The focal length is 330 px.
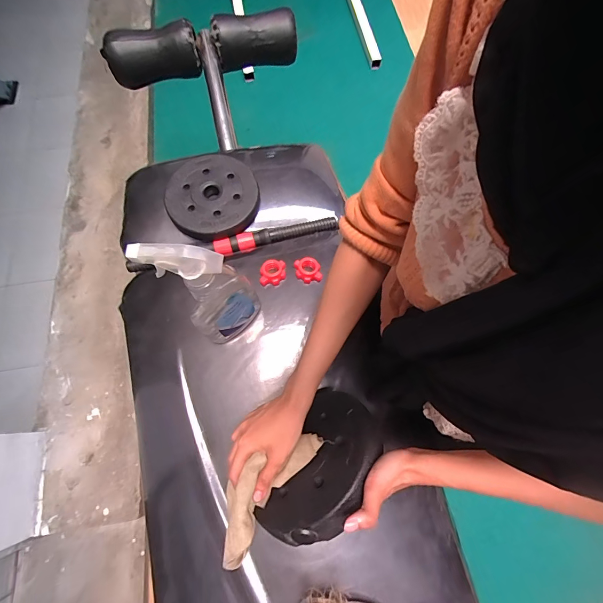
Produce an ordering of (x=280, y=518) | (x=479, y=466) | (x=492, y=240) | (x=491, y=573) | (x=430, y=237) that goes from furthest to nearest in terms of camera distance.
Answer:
(x=491, y=573), (x=280, y=518), (x=479, y=466), (x=430, y=237), (x=492, y=240)

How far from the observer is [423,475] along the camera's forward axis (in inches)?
13.09

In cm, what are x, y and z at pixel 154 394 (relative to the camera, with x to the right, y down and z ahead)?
(-23.3, 14.7, 52.5)

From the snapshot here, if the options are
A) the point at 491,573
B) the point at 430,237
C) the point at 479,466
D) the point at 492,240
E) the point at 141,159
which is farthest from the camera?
the point at 141,159

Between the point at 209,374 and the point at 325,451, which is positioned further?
the point at 209,374

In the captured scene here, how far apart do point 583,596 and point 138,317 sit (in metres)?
1.445

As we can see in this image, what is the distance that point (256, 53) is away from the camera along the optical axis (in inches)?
36.21

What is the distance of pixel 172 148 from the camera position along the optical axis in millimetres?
1367

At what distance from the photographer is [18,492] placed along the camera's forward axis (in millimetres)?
946

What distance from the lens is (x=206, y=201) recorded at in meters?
0.603

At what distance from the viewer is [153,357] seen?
0.534 m

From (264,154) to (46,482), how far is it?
3.719 ft

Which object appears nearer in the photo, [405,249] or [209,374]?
[405,249]

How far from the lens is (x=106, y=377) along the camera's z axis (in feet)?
3.540

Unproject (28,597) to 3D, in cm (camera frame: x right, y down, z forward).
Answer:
(-76.8, 83.4, 93.0)

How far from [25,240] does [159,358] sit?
5.847ft

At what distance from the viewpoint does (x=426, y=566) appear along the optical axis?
452 millimetres

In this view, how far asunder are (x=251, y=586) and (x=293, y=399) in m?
0.281

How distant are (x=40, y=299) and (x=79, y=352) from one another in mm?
546

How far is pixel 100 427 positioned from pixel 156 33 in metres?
1.123

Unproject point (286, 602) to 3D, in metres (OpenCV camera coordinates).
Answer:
(-0.020, 0.393, 0.432)

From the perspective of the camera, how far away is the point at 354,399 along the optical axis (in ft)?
1.370
